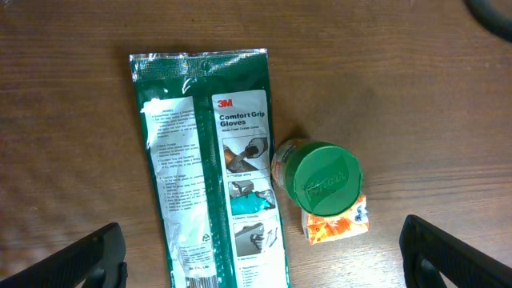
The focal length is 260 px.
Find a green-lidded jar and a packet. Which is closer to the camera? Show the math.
Green-lidded jar: pixel (317, 171), depth ≈ 22.5 cm
Packet: pixel (203, 90), depth ≈ 27.2 cm
Depths: 22.5 < 27.2
Answer: green-lidded jar
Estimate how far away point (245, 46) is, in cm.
28.6
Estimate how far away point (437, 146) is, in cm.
34.0
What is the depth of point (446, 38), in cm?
32.7
